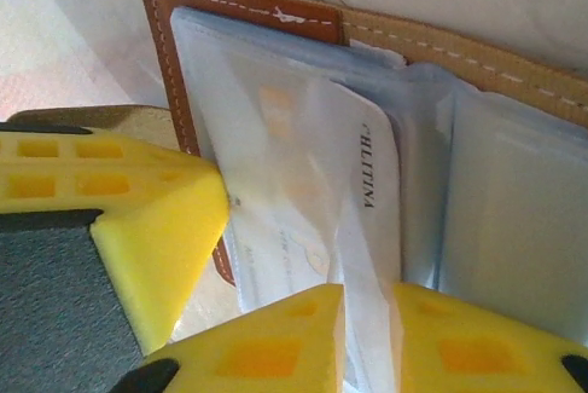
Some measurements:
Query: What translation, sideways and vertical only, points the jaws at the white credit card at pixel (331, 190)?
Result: 0.7 centimeters left, then 2.4 centimeters up
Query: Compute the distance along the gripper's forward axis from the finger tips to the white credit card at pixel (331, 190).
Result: 0.5 centimeters
